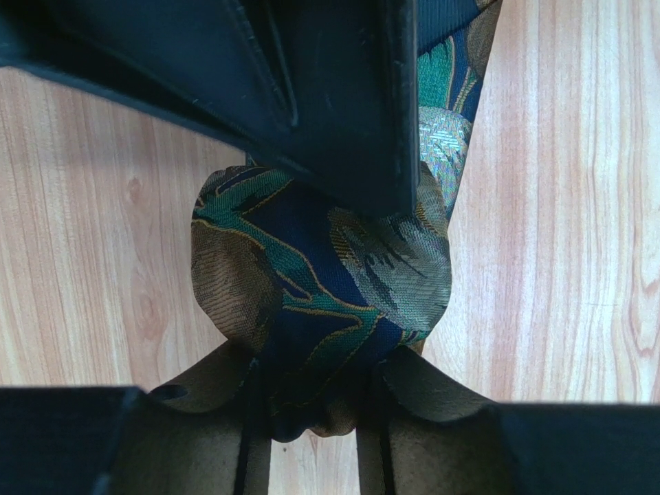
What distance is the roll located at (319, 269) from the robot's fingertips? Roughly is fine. 2 inches
